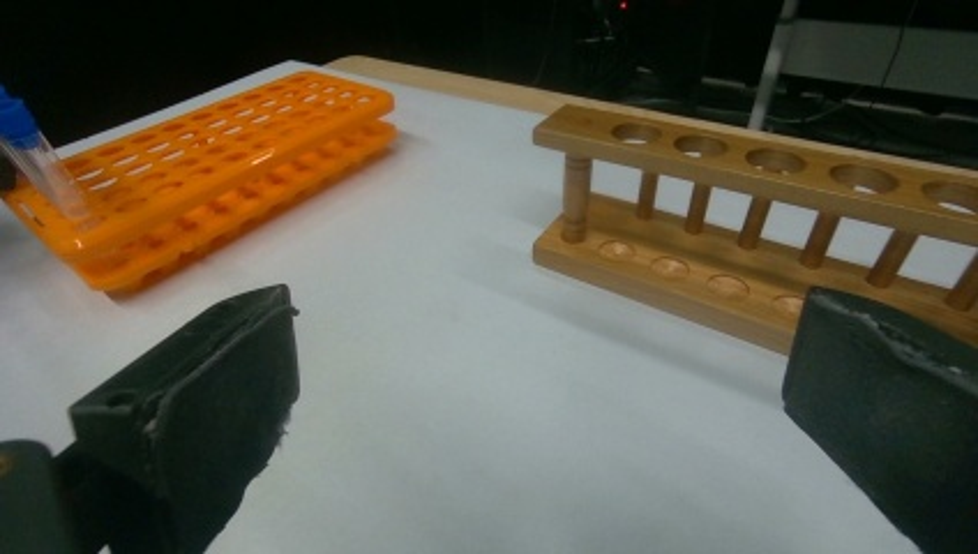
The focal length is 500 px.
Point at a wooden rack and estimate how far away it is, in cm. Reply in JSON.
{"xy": [713, 273], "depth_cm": 25.9}
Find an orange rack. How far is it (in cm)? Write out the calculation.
Position in the image: (194, 178)
Edge pixels: (49, 248), (389, 95)
Apparent size = sqrt((389 - 49)^2 + (248 - 95)^2) = 373 px
Physical size ≈ 23.9 cm
Depth = focal length * physical size / apparent size = 500 * 23.9 / 373 = 32.0 cm
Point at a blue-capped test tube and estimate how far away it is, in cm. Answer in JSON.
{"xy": [26, 144], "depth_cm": 24.1}
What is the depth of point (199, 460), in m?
0.062
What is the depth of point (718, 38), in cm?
192.7
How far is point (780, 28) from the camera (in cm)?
139.6
